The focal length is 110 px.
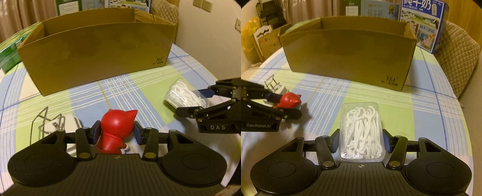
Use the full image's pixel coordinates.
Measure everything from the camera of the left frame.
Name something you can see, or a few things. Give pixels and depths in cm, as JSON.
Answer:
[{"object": "cardboard box", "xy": [93, 54], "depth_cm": 19.4}, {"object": "red cat figurine", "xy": [116, 129], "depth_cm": 12.8}, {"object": "checked tablecloth", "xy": [120, 90], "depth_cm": 23.8}]

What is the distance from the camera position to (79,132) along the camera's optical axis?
0.094 m

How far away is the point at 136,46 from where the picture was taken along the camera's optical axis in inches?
8.38

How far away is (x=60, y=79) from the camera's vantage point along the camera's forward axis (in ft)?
0.675

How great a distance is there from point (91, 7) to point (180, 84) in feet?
1.526

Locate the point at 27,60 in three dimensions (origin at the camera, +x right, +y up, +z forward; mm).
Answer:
(-159, 62, 142)

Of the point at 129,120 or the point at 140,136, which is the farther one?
the point at 129,120

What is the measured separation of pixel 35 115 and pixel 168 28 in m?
0.344

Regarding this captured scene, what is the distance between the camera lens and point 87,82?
0.799 ft

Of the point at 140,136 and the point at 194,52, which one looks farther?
the point at 194,52

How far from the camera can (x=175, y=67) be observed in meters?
0.305

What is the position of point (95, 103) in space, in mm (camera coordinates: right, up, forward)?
(-44, -15, 214)

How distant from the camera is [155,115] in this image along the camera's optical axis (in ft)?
0.657

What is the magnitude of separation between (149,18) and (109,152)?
35.2cm

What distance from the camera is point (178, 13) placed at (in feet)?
2.163

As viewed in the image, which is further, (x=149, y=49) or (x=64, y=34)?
(x=149, y=49)

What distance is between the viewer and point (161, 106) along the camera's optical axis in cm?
21.4

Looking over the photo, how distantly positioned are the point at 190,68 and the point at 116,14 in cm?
31.0
